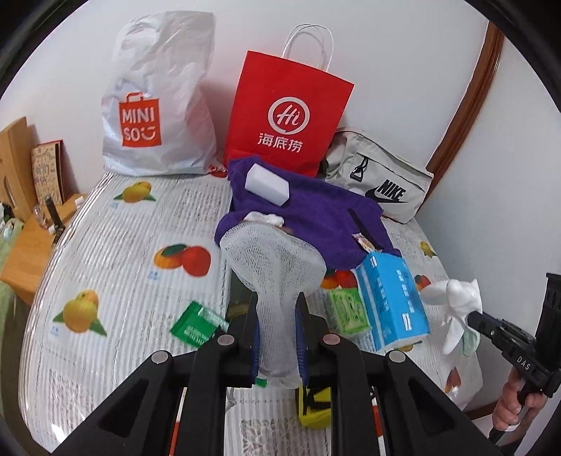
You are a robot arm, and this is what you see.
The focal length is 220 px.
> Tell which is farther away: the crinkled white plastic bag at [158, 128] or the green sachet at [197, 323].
The crinkled white plastic bag
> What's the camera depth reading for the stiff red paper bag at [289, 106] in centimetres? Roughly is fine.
37 cm
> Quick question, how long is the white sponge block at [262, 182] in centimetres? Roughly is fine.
9 cm
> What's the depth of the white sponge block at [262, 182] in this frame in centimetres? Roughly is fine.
37 cm
